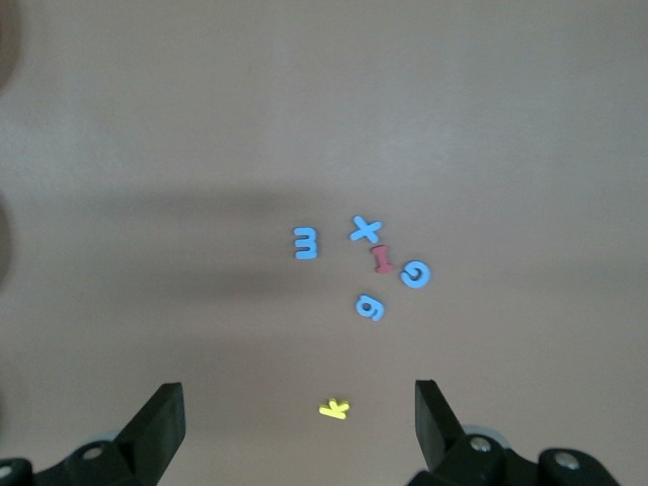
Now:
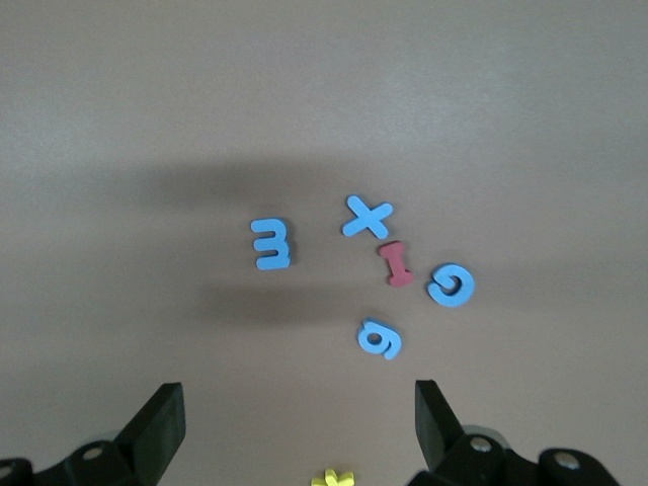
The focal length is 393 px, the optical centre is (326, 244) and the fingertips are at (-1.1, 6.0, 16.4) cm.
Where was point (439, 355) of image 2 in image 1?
[408, 320]
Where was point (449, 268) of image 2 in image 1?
[414, 263]
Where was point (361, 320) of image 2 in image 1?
[359, 294]
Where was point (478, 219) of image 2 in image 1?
[433, 234]
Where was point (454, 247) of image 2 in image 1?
[419, 250]
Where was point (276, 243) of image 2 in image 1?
[309, 243]
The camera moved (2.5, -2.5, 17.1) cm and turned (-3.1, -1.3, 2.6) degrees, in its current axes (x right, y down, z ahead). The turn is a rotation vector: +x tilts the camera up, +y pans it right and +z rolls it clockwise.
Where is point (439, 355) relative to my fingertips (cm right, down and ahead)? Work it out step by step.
Match in image 1: (408, 320)
Lens distortion: small
Without the rotation = (408, 320) rotated by (3.1, 1.3, -2.6) degrees = (419, 295)
Disparity in y = 295 − 355 = -60 px
Pixels from centre = 295 − 244 = 51 px
Depth = (focal length × move down − pixels from centre × move ahead) / disparity = (393 × (-2.5) − 51 × 17.1) / (-60) = (-982.5 − 872.1) / (-60) = -1854.6 / (-60) = 30.9 cm
Right of the camera ≈ 9.0 cm
Down from the camera ≈ 8.8 cm
Offset = (right, down, depth) − fingertips = (9.0, 8.8, 30.9) − (-1.1, 6.0, 16.4) = (10.1, 2.8, 14.5) cm
Between the fingers? no
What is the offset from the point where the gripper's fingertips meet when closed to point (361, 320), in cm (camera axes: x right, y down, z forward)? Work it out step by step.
Match in image 1: (359, 294)
Lens distortion: small
Without the rotation = (359, 294) rotated by (3.1, 1.3, -2.6) degrees = (370, 271)
Disparity in y = 271 − 320 = -49 px
Pixels from centre = 271 − 244 = 27 px
Depth = (focal length × move down − pixels from centre × move ahead) / disparity = (393 × (-2.5) − 27 × 17.1) / (-49) = (-982.5 − 461.7) / (-49) = -1444.2 / (-49) = 29.5 cm
Right of the camera = (x − centre x) × depth / focal length = (361 − 326) × 29.5 / 393 = 2.6 cm
Down from the camera = (y − centre y) × depth / focal length = (320 − 244) × 29.5 / 393 = 5.7 cm
Offset = (right, down, depth) − fingertips = (2.6, 5.7, 29.5) − (-1.1, 6.0, 16.4) = (3.7, -0.3, 13.1) cm
Between the fingers? no
